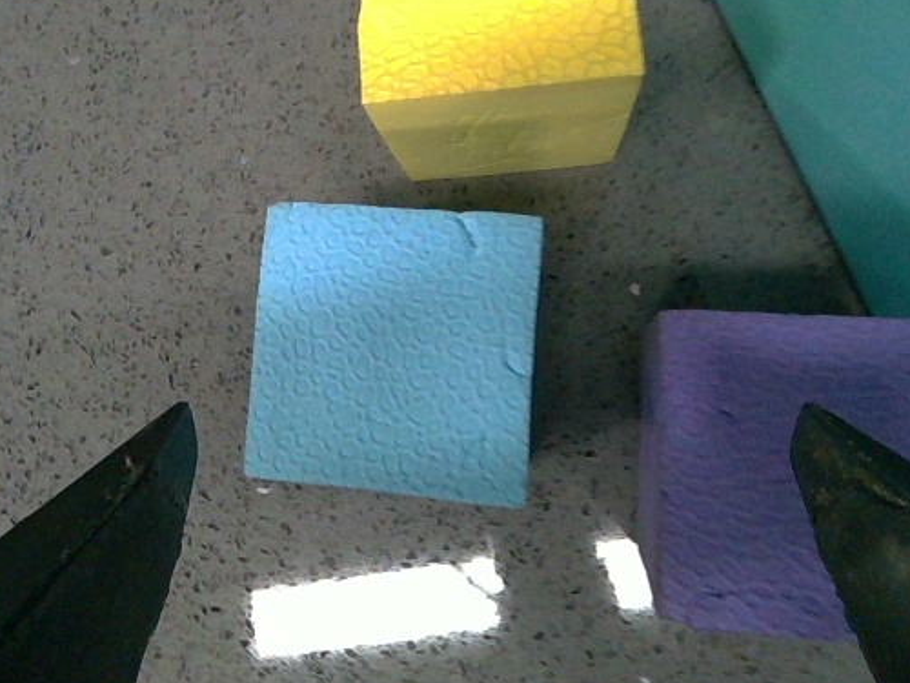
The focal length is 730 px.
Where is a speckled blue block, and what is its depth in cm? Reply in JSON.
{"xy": [397, 314], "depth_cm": 14.5}
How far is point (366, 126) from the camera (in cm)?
21.5
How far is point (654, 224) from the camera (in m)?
0.196
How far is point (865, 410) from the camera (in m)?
0.127
